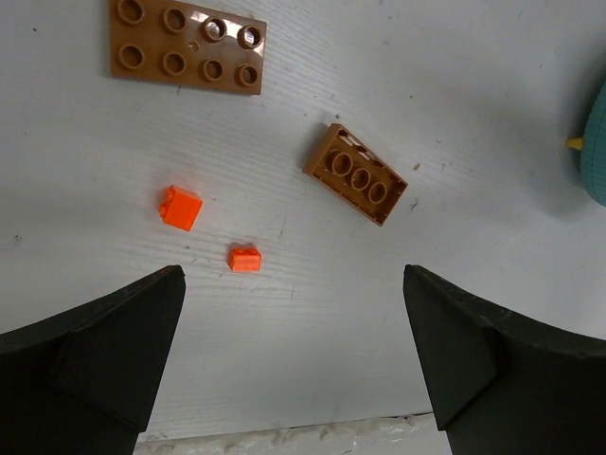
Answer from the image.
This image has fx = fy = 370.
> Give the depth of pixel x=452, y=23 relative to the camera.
Approximately 22 cm.
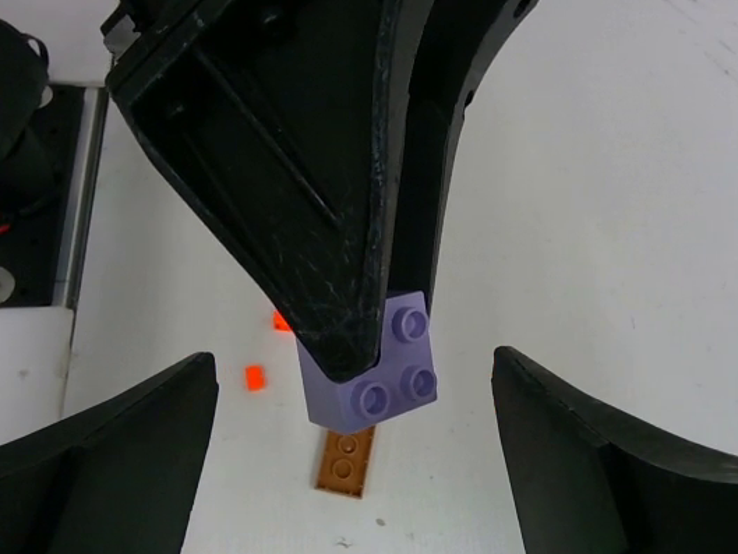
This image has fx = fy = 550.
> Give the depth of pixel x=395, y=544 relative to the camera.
Approximately 35 cm.
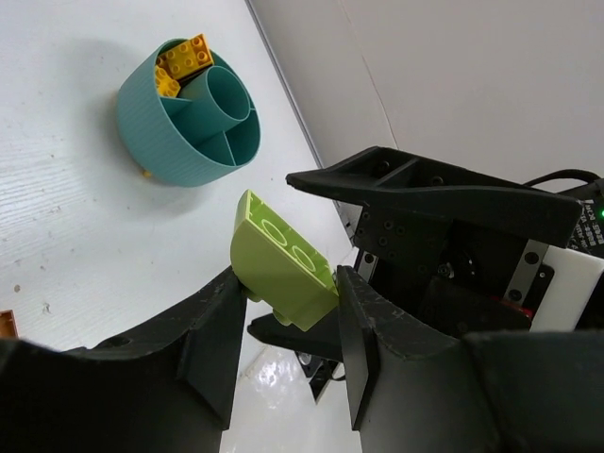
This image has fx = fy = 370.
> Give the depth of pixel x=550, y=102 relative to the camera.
Approximately 63 cm.
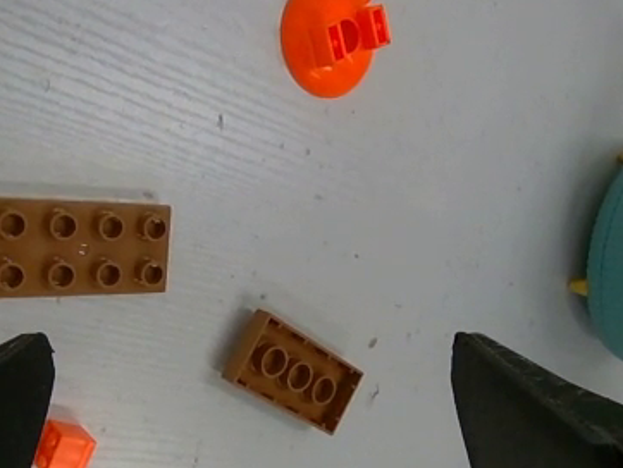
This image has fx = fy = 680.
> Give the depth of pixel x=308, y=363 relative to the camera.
Approximately 28 cm.
